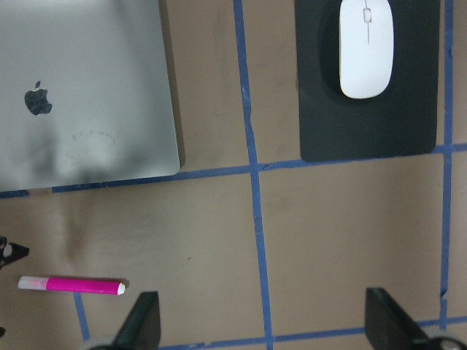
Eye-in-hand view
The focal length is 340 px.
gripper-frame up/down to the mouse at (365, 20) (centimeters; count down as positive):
-20
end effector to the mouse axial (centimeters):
23
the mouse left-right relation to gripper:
right
